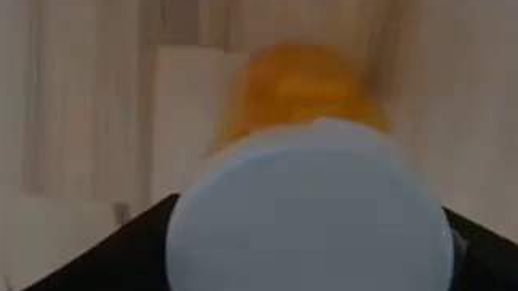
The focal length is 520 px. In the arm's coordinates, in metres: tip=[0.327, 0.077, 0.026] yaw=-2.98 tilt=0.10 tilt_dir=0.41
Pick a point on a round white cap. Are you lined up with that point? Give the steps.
Round white cap: pixel (310, 237)
Spot straight below the gripper: (300, 223)
Gap right in the picture ≈ 0.002 m
Gap up in the picture ≈ 0.016 m, after correcting for the viewing angle (in raw pixels, the point is below the landing spot)
Picture right, in the arm's axes = (cos(yaw), sin(yaw)) = (cos(-2.98), sin(-2.98)) = (-0.987, -0.161)
Picture up, in the arm's axes = (-sin(yaw), cos(yaw)) = (0.161, -0.987)
Move = gap right · picture right + gap up · picture up = 0.002 · (-0.987, -0.161) + 0.016 · (0.161, -0.987) = (0.001, -0.016) m
Goal = tip + move = (0.327, 0.077) + (0.001, -0.016) = (0.328, 0.061) m
Distance to move = √(0.001² + (-0.016)²) = 0.016 m
Lined up (within 0.02 m)? 0.016 < 0.02, so yes
